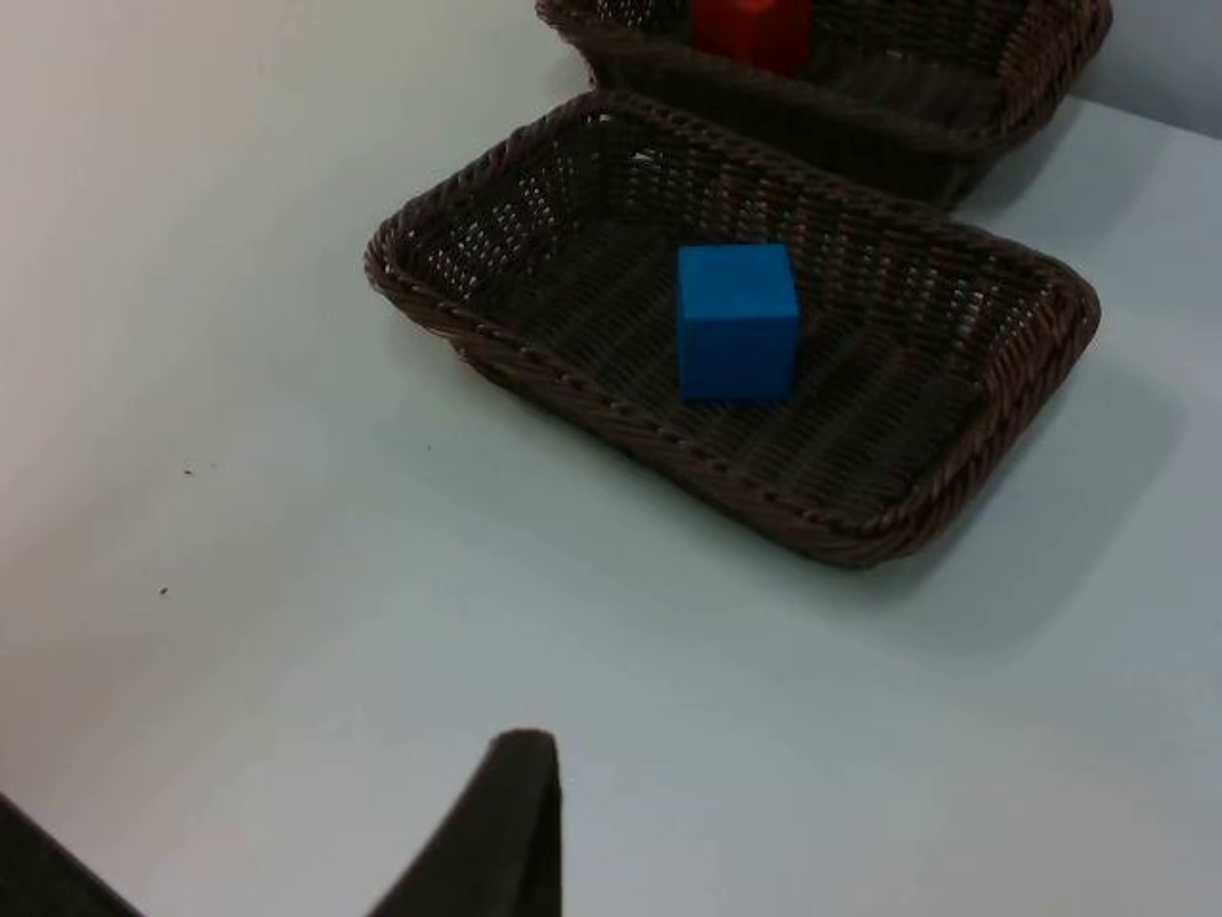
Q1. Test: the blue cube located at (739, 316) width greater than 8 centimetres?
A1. No

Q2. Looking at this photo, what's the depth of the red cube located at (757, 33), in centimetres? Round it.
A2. 66 centimetres

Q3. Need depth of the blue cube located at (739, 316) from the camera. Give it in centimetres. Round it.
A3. 49 centimetres

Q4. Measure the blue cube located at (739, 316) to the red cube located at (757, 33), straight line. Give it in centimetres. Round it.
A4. 25 centimetres

